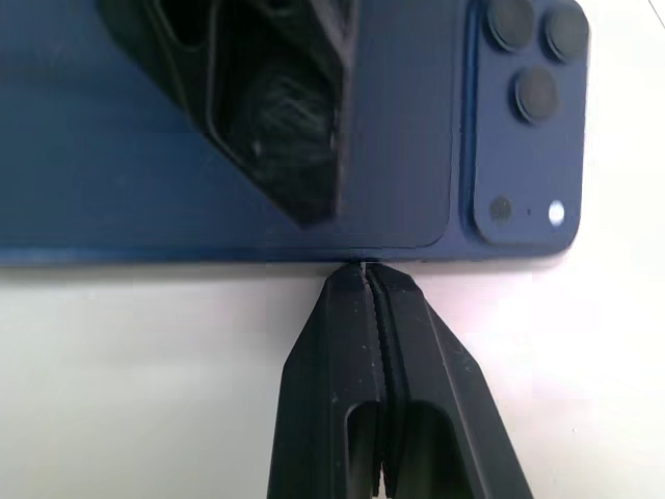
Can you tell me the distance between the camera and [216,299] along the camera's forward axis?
91 mm

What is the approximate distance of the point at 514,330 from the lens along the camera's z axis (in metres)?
0.119

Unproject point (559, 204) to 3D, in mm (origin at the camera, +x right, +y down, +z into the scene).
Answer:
(64, -12, 113)

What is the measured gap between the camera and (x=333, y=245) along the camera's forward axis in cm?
8.9

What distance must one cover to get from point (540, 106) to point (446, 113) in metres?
0.029

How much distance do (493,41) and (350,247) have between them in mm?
65

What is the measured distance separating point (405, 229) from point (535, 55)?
0.060 meters

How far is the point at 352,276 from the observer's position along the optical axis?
7.9 centimetres

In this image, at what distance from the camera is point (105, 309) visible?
0.085m

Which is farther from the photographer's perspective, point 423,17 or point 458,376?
point 423,17

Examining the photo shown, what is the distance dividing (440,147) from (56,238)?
0.084 m

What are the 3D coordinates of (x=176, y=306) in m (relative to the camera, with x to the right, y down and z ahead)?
(-0.033, 0.012, 0.088)

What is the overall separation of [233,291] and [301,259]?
0.019 m

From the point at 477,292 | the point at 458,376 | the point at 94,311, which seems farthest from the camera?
the point at 477,292

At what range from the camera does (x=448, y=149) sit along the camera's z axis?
3.99 inches

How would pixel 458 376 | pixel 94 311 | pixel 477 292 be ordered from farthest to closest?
pixel 477 292, pixel 94 311, pixel 458 376

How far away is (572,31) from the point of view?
0.109m

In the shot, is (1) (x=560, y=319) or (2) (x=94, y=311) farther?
(1) (x=560, y=319)

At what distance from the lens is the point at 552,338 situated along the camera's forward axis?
12.1cm

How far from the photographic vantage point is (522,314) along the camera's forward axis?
0.395ft

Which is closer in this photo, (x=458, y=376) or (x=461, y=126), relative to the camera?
(x=458, y=376)

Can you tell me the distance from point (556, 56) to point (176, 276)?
11.2 cm

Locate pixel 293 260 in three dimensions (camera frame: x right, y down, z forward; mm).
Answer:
(-7, 2, 84)
